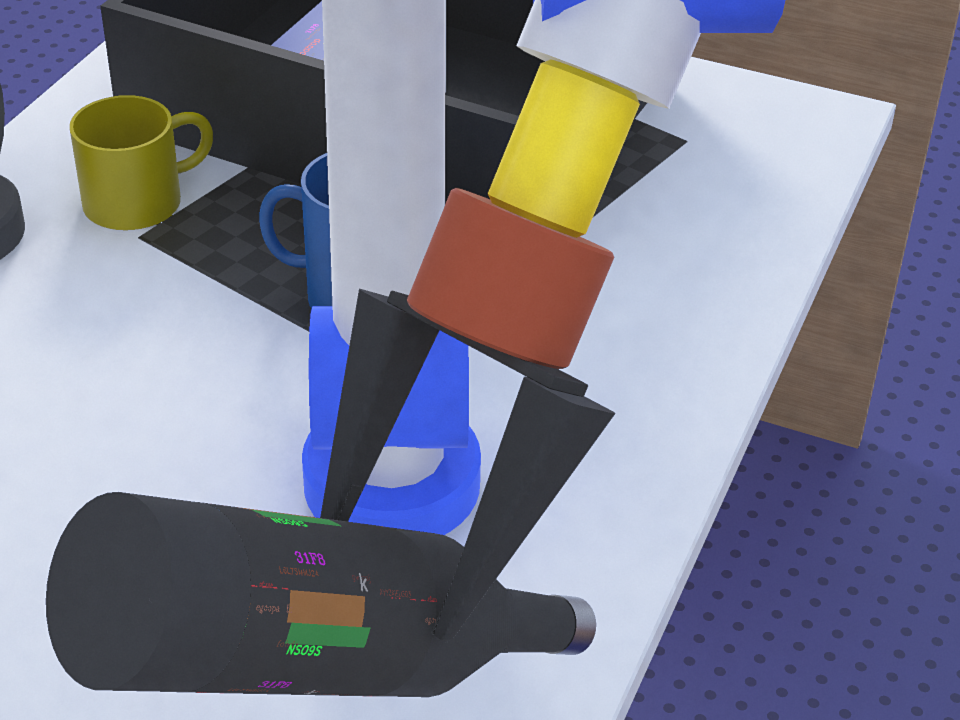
**Question:** What is the depth value of the bottle @ <276, 604>? A rough figure will do.
**Answer:** 0.7 metres

**Question:** What's the depth to pixel <86, 179>? A rough figure will do.
**Answer:** 1.4 metres

**Question:** Next: depth of the mug @ <132, 172> minus depth of pixel <471, 705>. A rough figure will do.
**Answer:** 0.3 metres

